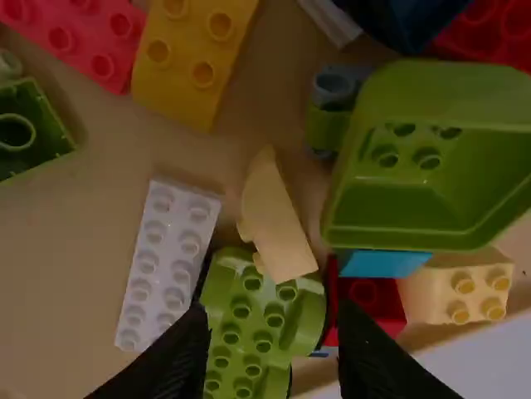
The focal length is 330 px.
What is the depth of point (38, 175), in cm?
14.5
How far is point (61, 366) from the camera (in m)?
0.185
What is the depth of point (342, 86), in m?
0.110
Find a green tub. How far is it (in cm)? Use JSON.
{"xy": [431, 92], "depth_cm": 8.3}
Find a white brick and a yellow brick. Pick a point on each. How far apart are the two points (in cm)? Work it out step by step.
White brick: pixel (167, 266), depth ≈ 15.2 cm
Yellow brick: pixel (195, 58), depth ≈ 11.1 cm
Difference across the image ≈ 8.3 cm
Depth difference = 15.2 - 11.1 = 4.1 cm
Straight-line distance = √(difference across the image² + depth difference²) = √(8.3² + 4.1²) = 9.3 cm
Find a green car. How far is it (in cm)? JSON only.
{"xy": [236, 312], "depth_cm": 14.7}
